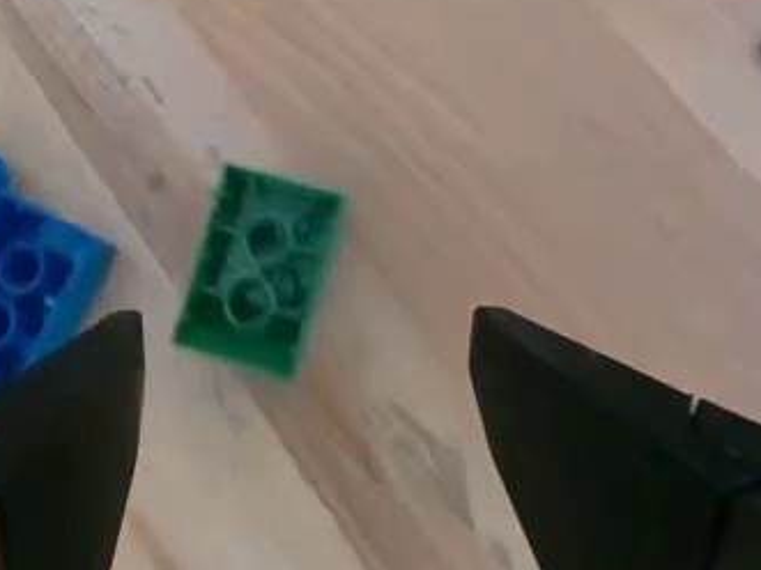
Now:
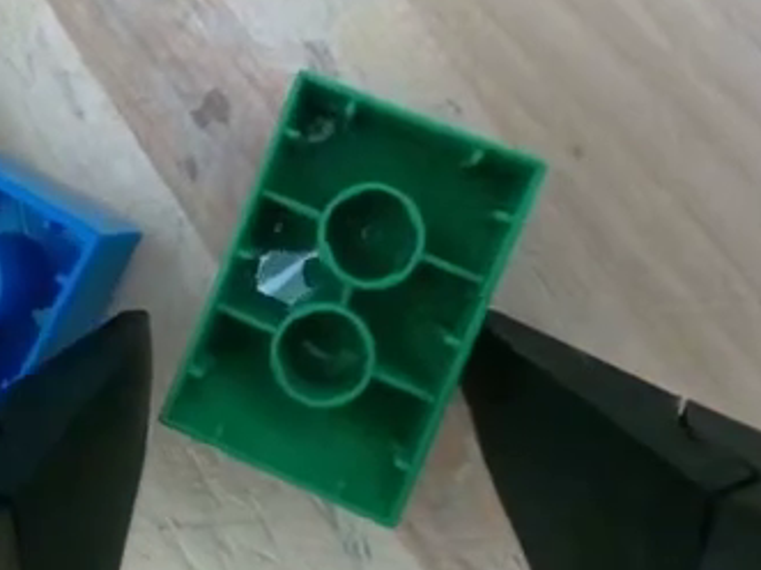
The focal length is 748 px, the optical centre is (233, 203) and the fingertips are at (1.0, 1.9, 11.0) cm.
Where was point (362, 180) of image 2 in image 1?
[260, 214]
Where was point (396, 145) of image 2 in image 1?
[275, 196]
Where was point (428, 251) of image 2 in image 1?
[294, 243]
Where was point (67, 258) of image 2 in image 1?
[78, 257]
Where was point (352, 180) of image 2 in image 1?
[255, 214]
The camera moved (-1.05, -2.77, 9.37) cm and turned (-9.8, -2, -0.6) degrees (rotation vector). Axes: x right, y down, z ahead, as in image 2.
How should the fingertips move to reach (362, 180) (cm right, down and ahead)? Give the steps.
In image 1: (260, 214)
Lens distortion: small
Corrected for the turn = (260, 214) rotated by (9.8, 2, 0.6) degrees = (287, 85)
Disparity in y = 85 − 180 = -95 px
Pixels from centre = 85 − 203 = -118 px
Depth = (focal length × move down − pixels from centre × move ahead) ÷ disparity = (748 × (-2.77) − (-118) × 9.37) ÷ (-95) = (-2071.96 − (-1105.66)) ÷ (-95) = -966.3 ÷ (-95) = 10.2 cm
Right of the camera = (x − centre x) × depth ÷ focal length = (362 − 233) × 10.2 ÷ 748 = 1.8 cm
Down from the camera = (y − centre y) × depth ÷ focal length = (180 − 203) × 10.2 ÷ 748 = -0.3 cm
Offset = (right, down, depth) − fingertips = (1.8, -0.3, 10.2) − (1.0, 1.9, 11.0) = (0.8, -2.2, -0.8) cm
Between the fingers? no
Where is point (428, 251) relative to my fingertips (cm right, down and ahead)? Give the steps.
In image 1: (294, 243)
Lens distortion: small
Corrected for the turn = (294, 243) rotated by (9.8, 2, 0.6) degrees = (321, 115)
Disparity in y = 115 − 251 = -136 px
Pixels from centre = 115 − 203 = -88 px
Depth = (focal length × move down − pixels from centre × move ahead) ÷ disparity = (748 × (-2.77) − (-88) × 9.37) ÷ (-136) = (-2071.96 − (-824.56)) ÷ (-136) = -1247.4 ÷ (-136) = 9.2 cm
Right of the camera = (x − centre x) × depth ÷ focal length = (428 − 233) × 9.2 ÷ 748 = 2.4 cm
Down from the camera = (y − centre y) × depth ÷ focal length = (251 − 203) × 9.2 ÷ 748 = 0.6 cm
Offset = (right, down, depth) − fingertips = (2.4, 0.6, 9.2) − (1.0, 1.9, 11.0) = (1.4, -1.3, -1.8) cm
Between the fingers? no
